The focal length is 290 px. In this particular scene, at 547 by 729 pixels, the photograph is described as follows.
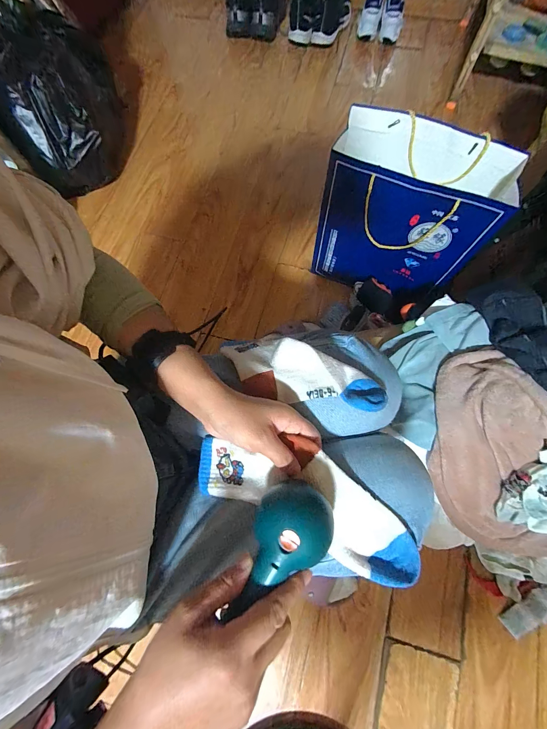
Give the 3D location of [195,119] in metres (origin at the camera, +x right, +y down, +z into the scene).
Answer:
(-0.271, -0.849, 1.007)

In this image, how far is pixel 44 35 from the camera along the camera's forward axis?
0.736 meters

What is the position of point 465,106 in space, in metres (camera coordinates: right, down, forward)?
(0.674, -0.907, 1.021)

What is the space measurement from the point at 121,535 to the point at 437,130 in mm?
754

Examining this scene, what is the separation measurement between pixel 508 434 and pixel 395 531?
262 mm

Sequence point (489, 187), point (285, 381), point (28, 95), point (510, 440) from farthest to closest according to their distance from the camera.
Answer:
point (28, 95)
point (489, 187)
point (510, 440)
point (285, 381)

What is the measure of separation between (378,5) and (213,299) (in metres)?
1.229

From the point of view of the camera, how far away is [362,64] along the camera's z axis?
3.499 feet

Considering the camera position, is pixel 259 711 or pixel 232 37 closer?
pixel 259 711

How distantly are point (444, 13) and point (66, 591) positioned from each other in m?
1.872

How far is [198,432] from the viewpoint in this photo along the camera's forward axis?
368 mm

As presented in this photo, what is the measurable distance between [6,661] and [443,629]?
29.75 inches

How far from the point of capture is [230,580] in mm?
231

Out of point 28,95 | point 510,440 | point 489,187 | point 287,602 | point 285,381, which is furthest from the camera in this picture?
point 28,95

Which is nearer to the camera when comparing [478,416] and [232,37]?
[478,416]

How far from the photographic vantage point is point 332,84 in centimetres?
103.8

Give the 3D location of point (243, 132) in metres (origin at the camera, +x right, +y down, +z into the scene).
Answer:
(-0.101, -0.791, 0.989)

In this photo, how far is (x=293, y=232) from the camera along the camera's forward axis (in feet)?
2.894

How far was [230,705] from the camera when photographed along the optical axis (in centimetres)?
19.1

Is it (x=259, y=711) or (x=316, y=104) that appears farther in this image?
(x=316, y=104)

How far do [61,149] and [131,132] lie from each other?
23.4 centimetres

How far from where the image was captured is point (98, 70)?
0.819 m

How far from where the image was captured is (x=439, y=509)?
0.502 metres
